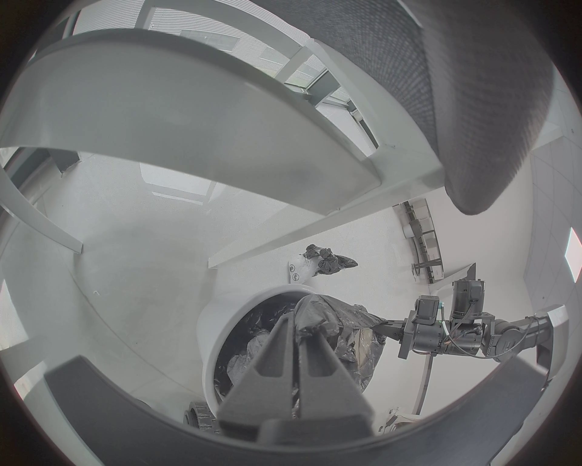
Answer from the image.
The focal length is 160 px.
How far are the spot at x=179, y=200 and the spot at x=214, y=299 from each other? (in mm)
roughly 263 mm
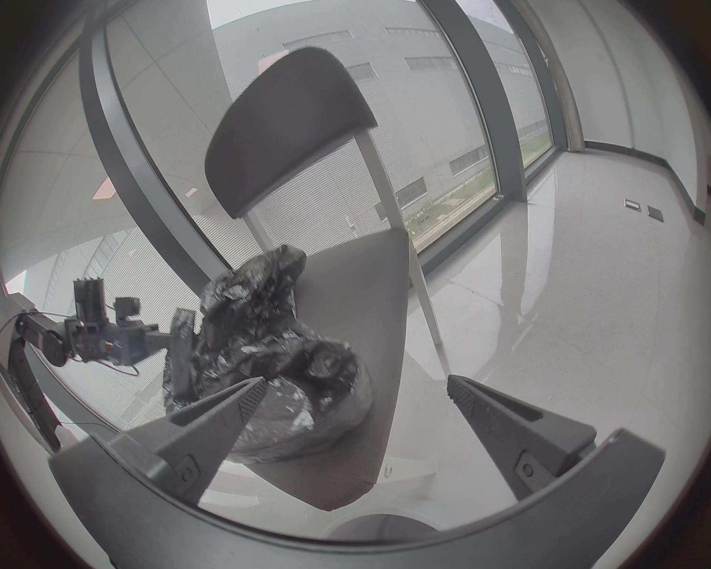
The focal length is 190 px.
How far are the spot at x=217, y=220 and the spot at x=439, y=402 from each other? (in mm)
roughly 853 mm
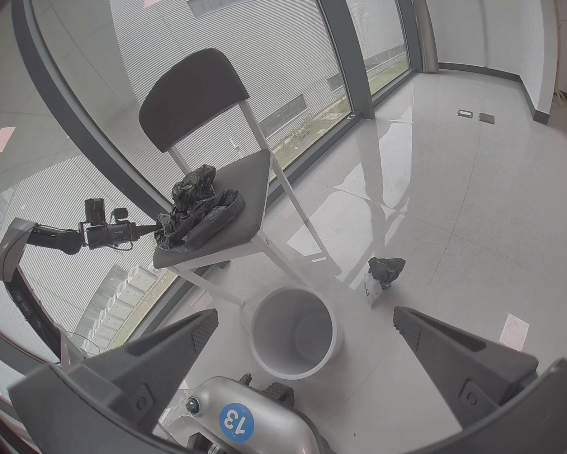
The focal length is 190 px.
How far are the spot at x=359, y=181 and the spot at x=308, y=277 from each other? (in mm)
roughly 570 mm
